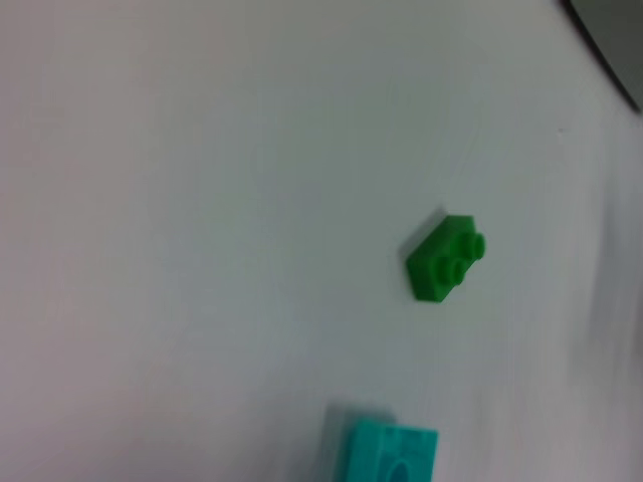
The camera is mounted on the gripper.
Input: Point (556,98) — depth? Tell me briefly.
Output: The camera sees point (556,98) at a depth of 29.2 cm.
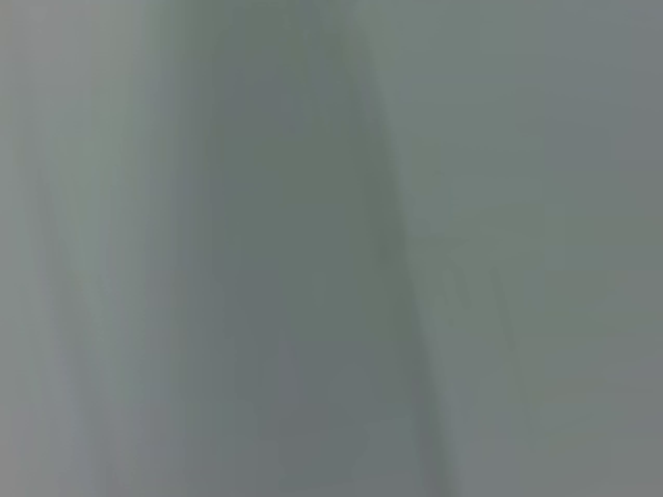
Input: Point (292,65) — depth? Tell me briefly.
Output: The camera sees point (292,65) at a depth of 74.0 cm.
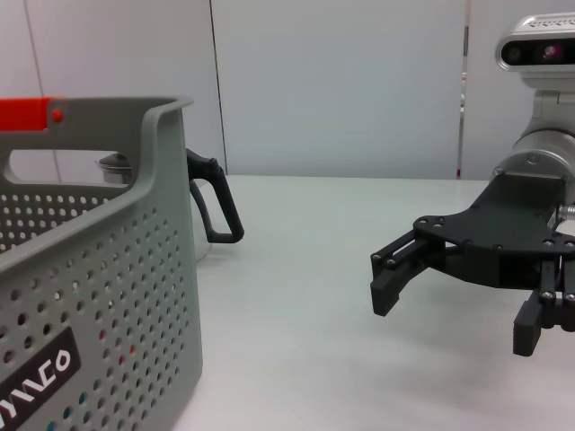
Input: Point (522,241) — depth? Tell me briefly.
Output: The camera sees point (522,241) at a depth of 31.3 cm.
